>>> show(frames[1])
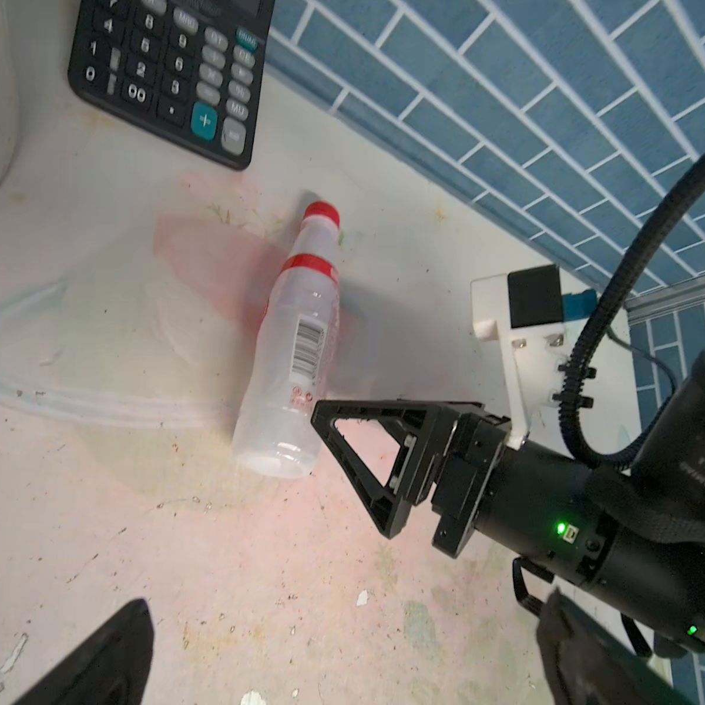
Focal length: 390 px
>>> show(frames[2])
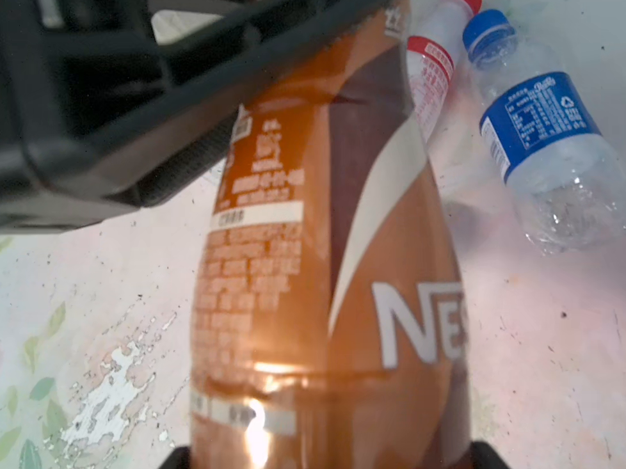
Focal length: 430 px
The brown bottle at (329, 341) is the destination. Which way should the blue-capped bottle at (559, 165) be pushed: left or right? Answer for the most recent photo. left
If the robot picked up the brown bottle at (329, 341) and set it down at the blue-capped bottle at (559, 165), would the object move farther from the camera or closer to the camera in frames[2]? farther
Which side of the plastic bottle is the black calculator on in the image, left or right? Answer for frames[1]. left
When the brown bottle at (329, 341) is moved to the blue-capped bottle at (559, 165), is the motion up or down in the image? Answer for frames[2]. up
